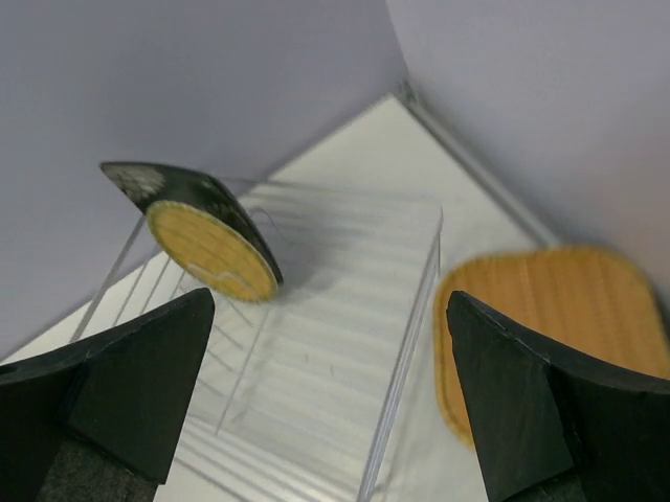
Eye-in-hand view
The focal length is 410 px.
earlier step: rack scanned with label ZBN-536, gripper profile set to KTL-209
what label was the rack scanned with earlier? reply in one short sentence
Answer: the rack was scanned with label ZBN-536.
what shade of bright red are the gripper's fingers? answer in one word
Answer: black
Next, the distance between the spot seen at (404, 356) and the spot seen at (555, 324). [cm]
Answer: 15.3 cm.
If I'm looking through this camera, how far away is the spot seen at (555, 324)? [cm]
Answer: 39.2 cm.
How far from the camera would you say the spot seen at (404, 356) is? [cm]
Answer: 44.4 cm.
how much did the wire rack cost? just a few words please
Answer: can't tell from the photo
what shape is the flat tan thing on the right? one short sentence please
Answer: it looks like a square with rounded corners.
